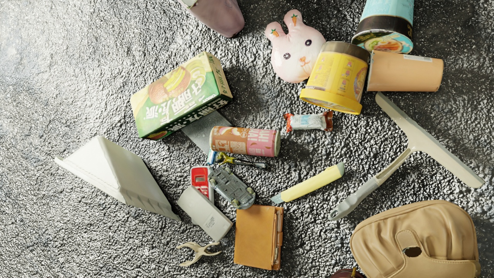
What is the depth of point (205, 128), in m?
0.827
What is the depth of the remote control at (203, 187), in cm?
82.1
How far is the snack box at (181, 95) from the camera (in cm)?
82.7
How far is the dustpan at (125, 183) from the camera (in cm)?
80.4
